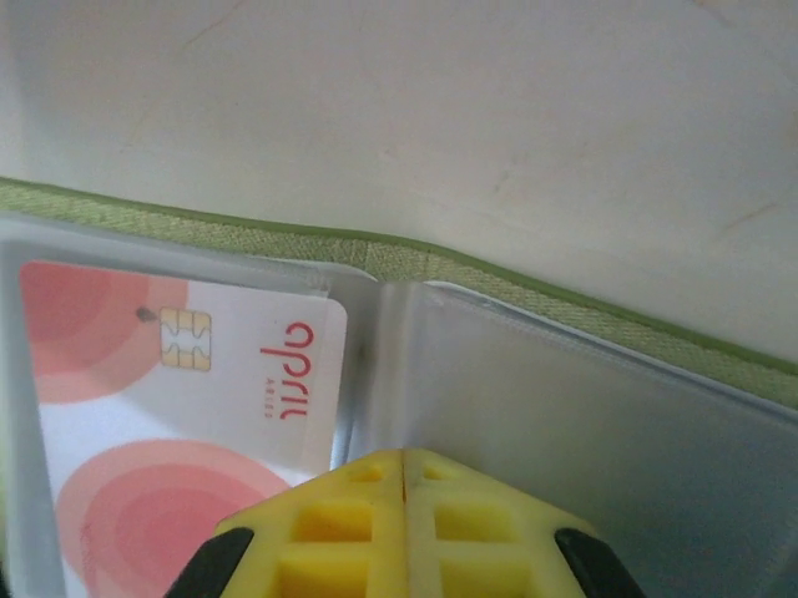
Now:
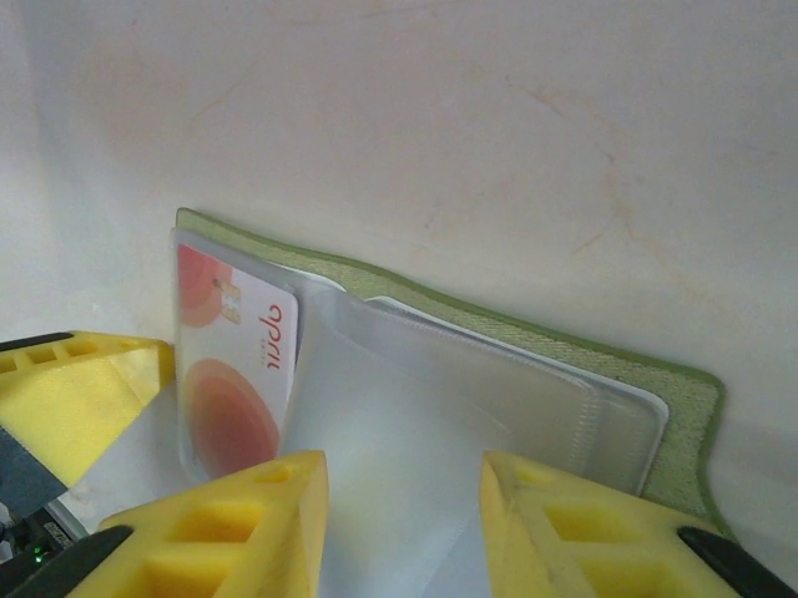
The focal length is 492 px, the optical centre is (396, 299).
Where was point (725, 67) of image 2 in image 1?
out of view
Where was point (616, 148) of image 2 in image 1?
out of view
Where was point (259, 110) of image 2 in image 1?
[272, 35]
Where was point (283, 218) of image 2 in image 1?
[296, 177]
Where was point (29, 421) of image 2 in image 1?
out of view
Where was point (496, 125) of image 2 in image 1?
[619, 44]
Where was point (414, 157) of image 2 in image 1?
[487, 94]
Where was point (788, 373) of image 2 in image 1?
out of view
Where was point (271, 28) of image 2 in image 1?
out of view
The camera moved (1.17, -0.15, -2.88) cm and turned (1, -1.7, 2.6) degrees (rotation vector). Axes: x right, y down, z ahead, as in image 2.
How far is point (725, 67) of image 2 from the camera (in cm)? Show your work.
Match in image 1: out of view, so can't triangulate
Depth ≈ 7.3 cm
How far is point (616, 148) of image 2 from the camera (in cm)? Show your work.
Match in image 1: out of view, so can't triangulate
Depth ≈ 8.4 cm
